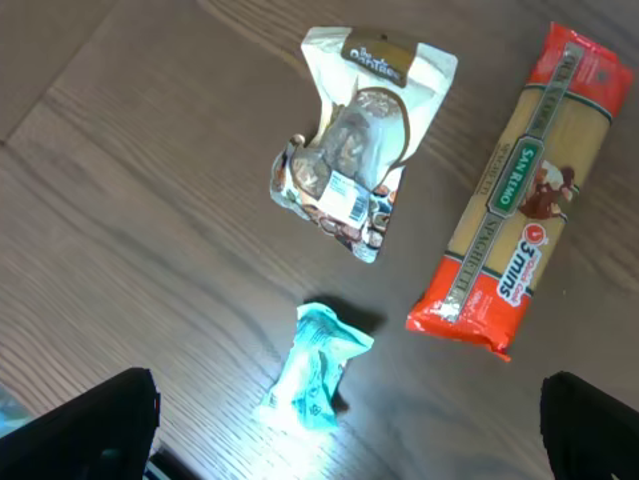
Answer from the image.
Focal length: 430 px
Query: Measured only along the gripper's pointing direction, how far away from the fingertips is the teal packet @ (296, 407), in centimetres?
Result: 20.3 centimetres more.
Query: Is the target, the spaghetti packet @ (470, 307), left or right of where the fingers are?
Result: Should be right.
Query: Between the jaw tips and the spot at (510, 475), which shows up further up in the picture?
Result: The jaw tips are further up in the picture.
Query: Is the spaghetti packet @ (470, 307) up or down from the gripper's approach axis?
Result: You'd move down.
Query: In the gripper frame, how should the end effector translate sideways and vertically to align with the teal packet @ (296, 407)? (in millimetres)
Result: The gripper should go 45 millimetres to the left and 223 millimetres down.
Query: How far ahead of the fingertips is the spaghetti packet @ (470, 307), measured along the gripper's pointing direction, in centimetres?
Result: 24.7 centimetres ahead.
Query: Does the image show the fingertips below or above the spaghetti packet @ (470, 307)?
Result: The fingertips appear below the spaghetti packet @ (470, 307) in the image.
